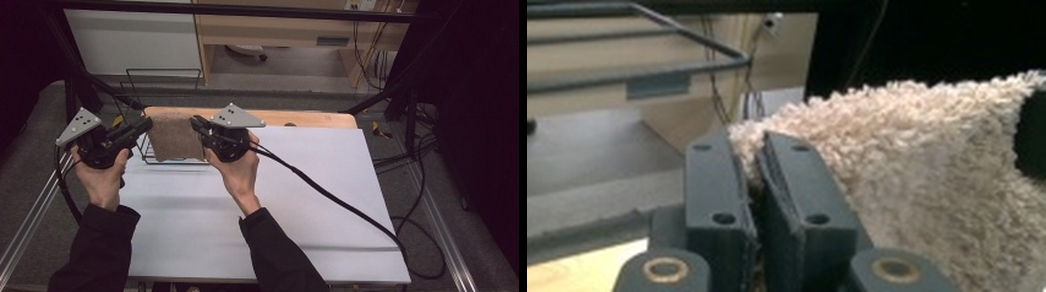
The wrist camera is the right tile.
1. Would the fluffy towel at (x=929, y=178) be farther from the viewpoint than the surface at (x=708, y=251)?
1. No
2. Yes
2
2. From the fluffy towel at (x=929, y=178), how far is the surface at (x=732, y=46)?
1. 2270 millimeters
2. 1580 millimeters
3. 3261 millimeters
2
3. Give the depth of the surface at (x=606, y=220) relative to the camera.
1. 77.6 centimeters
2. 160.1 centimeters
2
